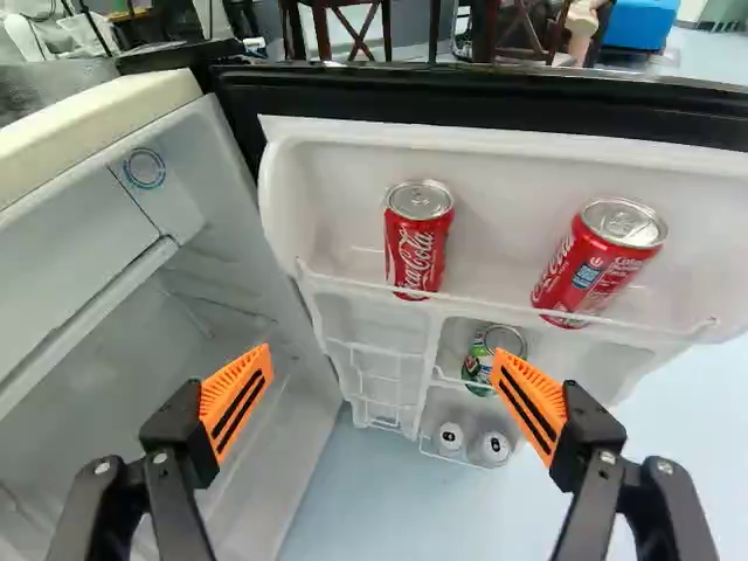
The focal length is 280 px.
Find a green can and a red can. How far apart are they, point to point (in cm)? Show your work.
Green can: pixel (492, 336), depth ≈ 34.2 cm
Red can: pixel (616, 234), depth ≈ 18.4 cm
Difference in the image plane ≈ 9.5 cm
Depth difference = 34.2 - 18.4 = 15.8 cm
Total distance = sqrt(difference in the image plane^2 + depth difference^2) = sqrt(9.5^2 + 15.8^2) = 18.4 cm
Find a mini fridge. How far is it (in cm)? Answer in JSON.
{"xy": [188, 224], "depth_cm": 33.3}
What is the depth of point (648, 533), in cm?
9.3
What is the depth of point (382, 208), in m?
0.265
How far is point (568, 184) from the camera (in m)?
0.207
